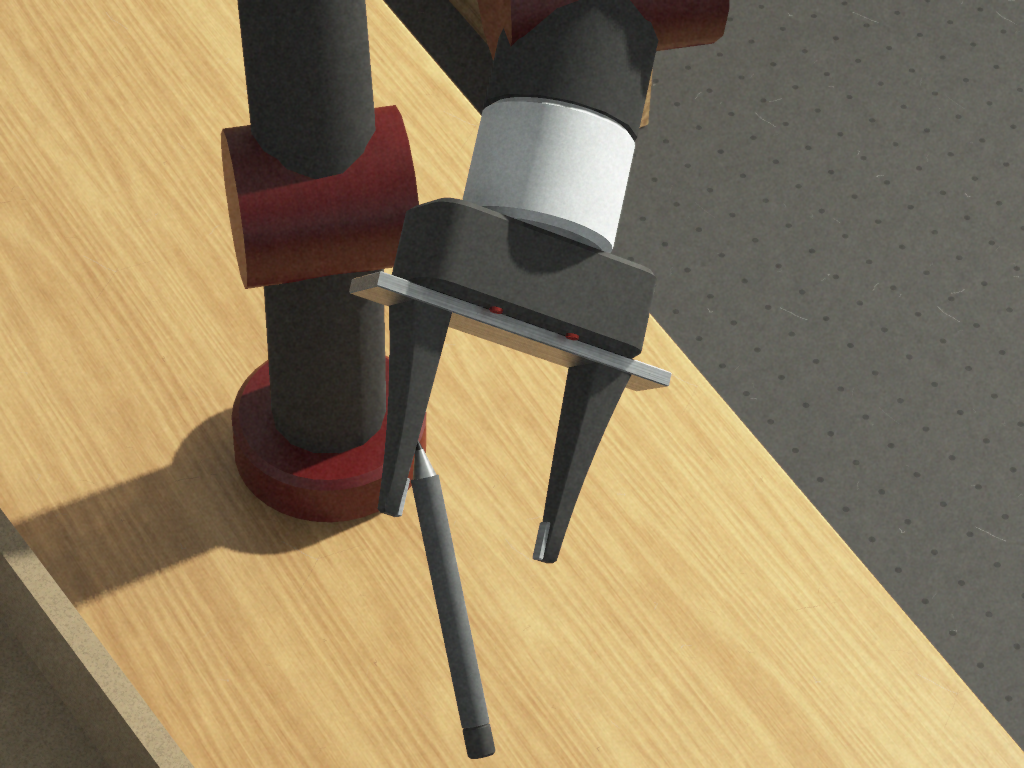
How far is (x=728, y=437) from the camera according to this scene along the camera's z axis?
1.58 m

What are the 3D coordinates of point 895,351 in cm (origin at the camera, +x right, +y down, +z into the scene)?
(32.9, -2.8, 245.9)

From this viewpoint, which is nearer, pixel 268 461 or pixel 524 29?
pixel 524 29

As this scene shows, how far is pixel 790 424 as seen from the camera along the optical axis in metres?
2.40

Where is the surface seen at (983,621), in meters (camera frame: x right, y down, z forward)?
(0.374, 0.188, 2.274)

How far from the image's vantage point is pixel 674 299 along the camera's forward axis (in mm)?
2493

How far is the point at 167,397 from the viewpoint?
1.59m

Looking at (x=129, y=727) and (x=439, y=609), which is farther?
(x=129, y=727)

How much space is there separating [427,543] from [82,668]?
371 millimetres

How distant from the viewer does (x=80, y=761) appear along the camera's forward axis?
142.8 cm

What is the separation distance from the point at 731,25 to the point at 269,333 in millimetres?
1332

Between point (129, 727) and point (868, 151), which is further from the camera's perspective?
point (868, 151)

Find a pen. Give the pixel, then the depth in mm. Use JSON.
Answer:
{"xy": [451, 608], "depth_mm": 1066}

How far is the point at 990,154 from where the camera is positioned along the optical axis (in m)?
2.62

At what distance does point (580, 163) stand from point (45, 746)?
1.679ft

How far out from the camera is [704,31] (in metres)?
1.12

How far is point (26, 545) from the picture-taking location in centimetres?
142.5

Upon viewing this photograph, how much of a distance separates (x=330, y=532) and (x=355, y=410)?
73mm
